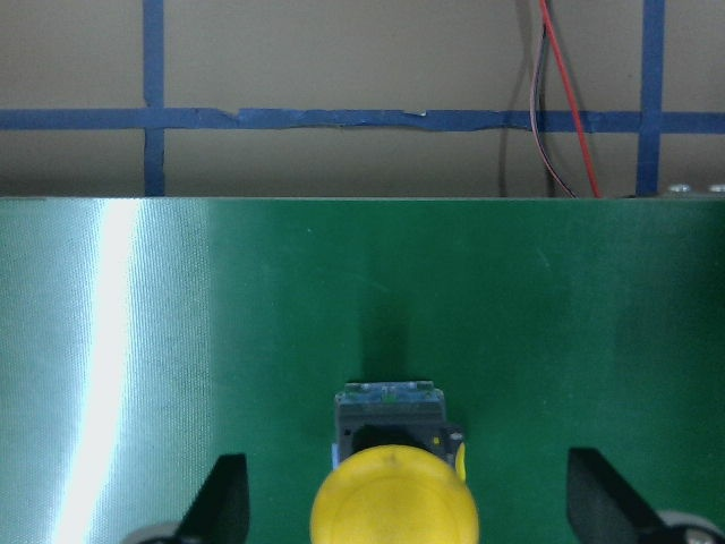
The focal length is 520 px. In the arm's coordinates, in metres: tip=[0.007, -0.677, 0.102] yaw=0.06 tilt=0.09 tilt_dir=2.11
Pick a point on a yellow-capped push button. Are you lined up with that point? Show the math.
Yellow-capped push button: pixel (395, 496)
Going straight down, the gripper lands at: (404, 465)
Gap right in the picture ≈ -0.003 m
Gap up in the picture ≈ 0.000 m
Picture right, in the arm's axes = (cos(yaw), sin(yaw)) = (cos(0.06), sin(0.06)) = (0.998, 0.060)
Picture up, in the arm's axes = (-sin(yaw), cos(yaw)) = (-0.060, 0.998)
Move = gap right × picture right + gap up × picture up = -0.003 × (0.998, 0.060) + 0.000 × (-0.060, 0.998) = (-0.003, 0.000) m
Goal = tip + move = (0.007, -0.677) + (-0.003, 0.000) = (0.004, -0.677) m
Length of the move = √((-0.003)² + 0.000²) = 0.003 m
Lined up (within 0.02 m)? 0.003 < 0.02, so yes
